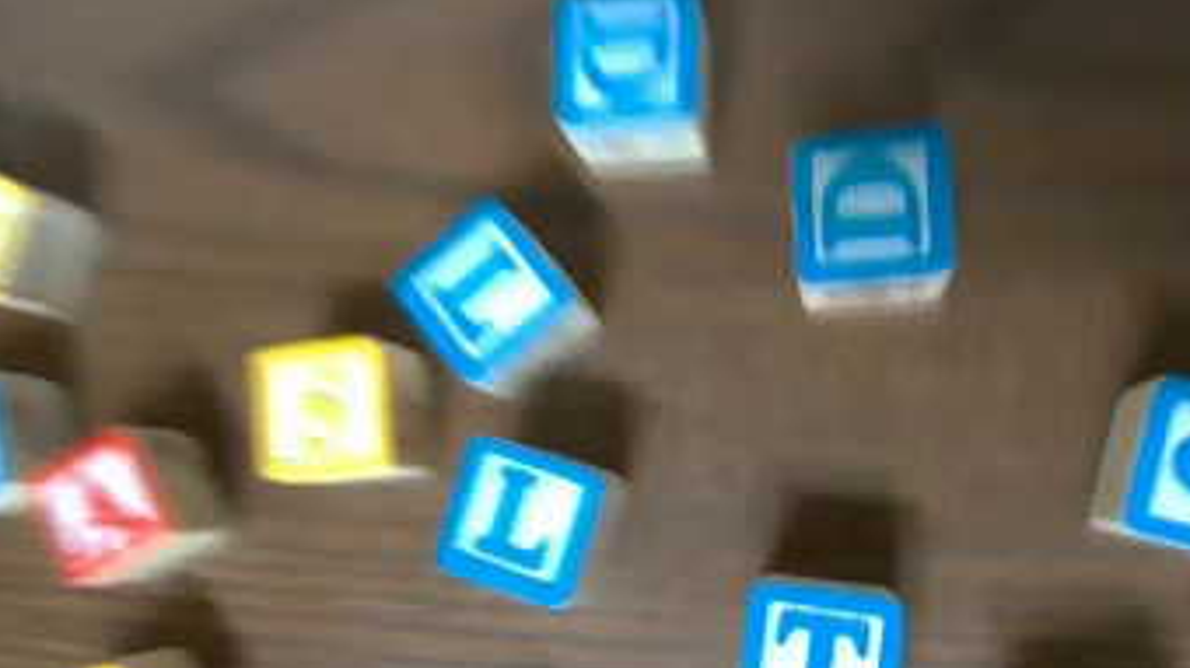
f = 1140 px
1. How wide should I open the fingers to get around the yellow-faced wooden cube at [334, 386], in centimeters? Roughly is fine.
Looks like 4 centimeters.
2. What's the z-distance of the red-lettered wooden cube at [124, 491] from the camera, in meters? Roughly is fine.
Around 0.27 meters.
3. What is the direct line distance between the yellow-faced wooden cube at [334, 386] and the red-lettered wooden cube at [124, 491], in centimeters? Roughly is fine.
Best guess: 6 centimeters.
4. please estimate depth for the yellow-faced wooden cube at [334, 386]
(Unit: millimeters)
It's roughly 255 millimeters from the lens.
